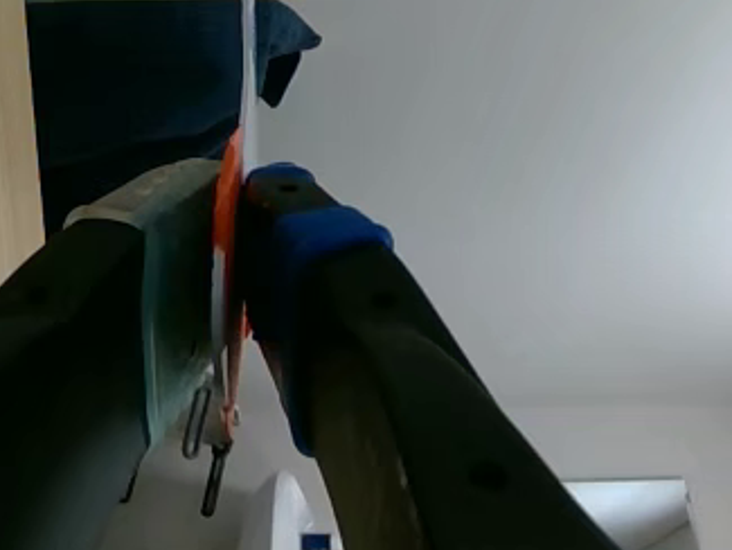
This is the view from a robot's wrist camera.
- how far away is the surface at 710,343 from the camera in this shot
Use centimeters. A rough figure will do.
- The surface at 710,343 sits about 213 cm away.
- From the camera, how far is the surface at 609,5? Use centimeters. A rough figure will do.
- It's 119 cm away.
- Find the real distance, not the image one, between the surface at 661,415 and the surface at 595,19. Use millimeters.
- The distance is about 1561 mm.
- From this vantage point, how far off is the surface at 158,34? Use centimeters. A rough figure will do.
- It's about 51 cm away.
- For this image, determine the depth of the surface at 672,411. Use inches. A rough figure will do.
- Its depth is about 98 in.
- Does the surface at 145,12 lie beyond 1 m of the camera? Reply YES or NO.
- NO
